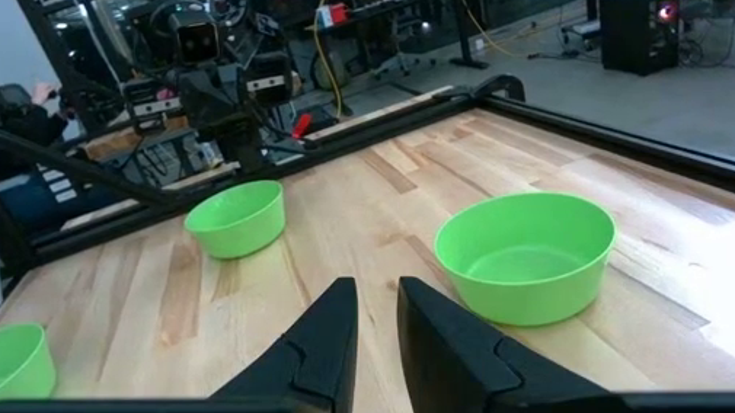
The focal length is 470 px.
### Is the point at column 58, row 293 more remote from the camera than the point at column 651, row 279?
Yes.

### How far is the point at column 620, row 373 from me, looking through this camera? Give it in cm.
About 26.9 cm.

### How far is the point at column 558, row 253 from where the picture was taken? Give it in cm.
About 37.3 cm.

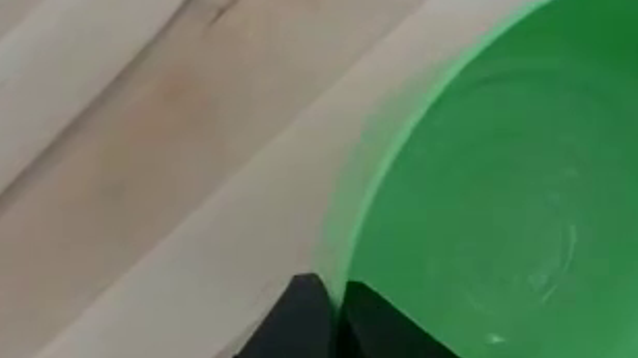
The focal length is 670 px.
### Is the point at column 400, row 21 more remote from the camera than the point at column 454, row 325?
Yes.

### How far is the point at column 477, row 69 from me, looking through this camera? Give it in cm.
About 13.9 cm.

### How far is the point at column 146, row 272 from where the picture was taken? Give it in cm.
About 23.4 cm.

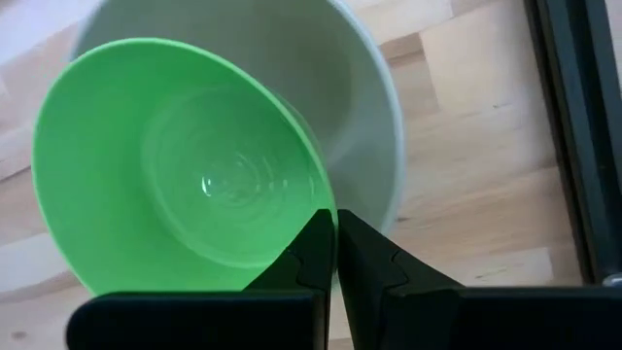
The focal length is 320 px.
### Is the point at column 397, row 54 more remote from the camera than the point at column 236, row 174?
Yes.

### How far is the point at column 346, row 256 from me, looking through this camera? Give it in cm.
About 8.8 cm.

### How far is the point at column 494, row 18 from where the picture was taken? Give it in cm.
About 15.7 cm.

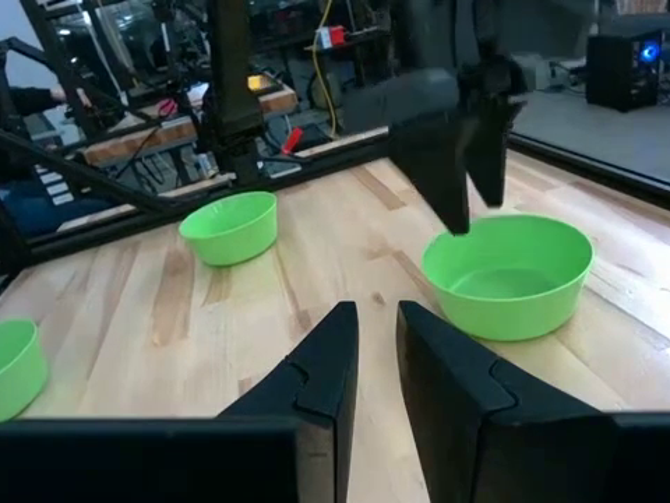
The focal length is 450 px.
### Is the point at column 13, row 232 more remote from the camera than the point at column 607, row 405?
Yes.

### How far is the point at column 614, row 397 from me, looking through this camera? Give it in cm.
About 25.5 cm.

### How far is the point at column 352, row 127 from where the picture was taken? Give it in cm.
About 23.9 cm.

